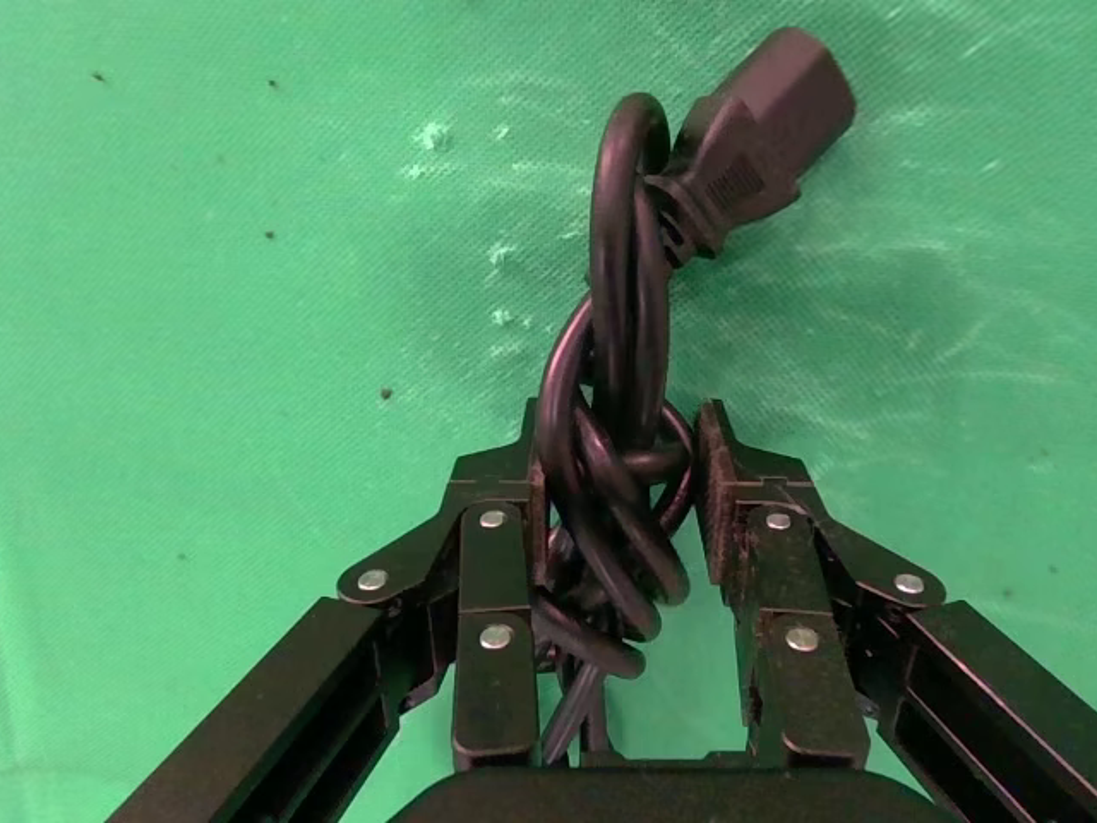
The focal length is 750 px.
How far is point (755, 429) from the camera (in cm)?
19.0
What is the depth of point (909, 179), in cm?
16.5
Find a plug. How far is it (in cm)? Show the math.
Position in the image: (775, 115)
Opposite edges: (664, 224), (838, 66)
Size in the image = √((838 − 664)² + (224 − 66)²) = 235 px
True size ≈ 4.4 cm
Distance = focal length × true size ÷ size in the image = 750 × 4.4 ÷ 235 = 14.0 cm
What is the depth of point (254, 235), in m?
0.19
